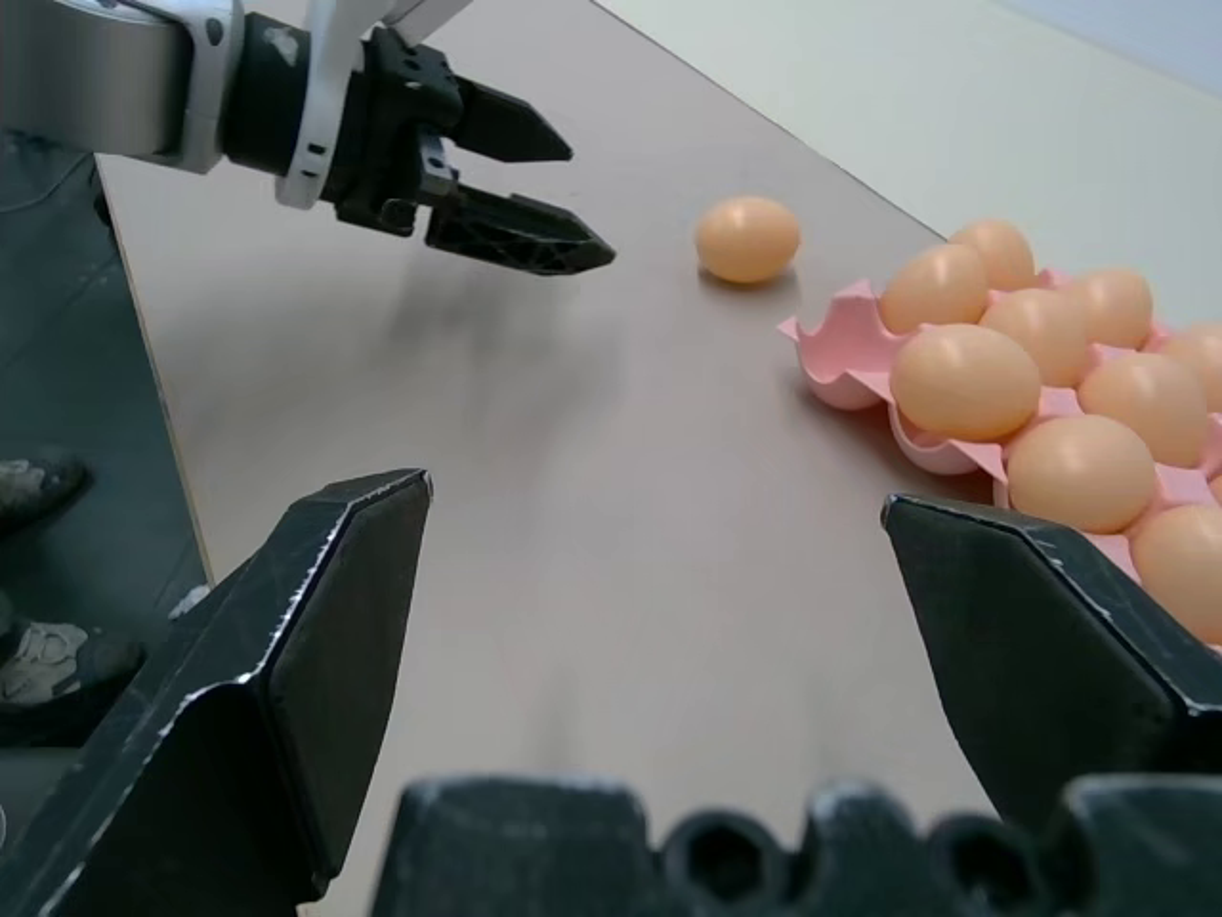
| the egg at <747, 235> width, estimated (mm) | 48 |
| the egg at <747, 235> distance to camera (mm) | 335 |
